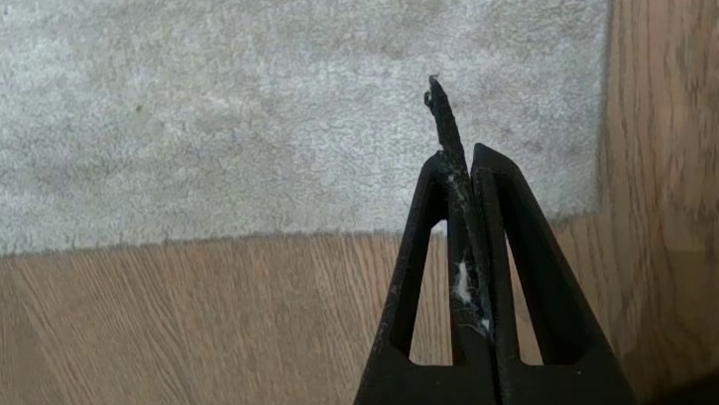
[request] Give me the direct distance from the rug at column 175, row 32 to the surface at column 669, row 46.
[reply] 34.2 cm
[request] Depth comparison between the rug at column 175, row 32 and the surface at column 351, row 370: which is farther?
[reply] the surface at column 351, row 370
[request] How far from the surface at column 216, row 338 is the surface at column 341, row 197?
[reply] 18.3 cm
[request] What's the z-distance of the surface at column 341, row 197 from the camera?
[reply] 48.2 cm
[request] Which of the surface at column 615, row 322 or the surface at column 669, row 46 is the shorter distance from the camera?
[reply] the surface at column 669, row 46
[request] What depth would a depth sensor at the camera report for the surface at column 216, row 338?
[reply] 56.5 cm
[request] Compute the depth of the surface at column 144, row 92 in camera coordinates.
[reply] 47.0 cm
[request] Give an estimate of the distance between the surface at column 615, row 322 and the surface at column 62, row 218.
[reply] 45.4 cm
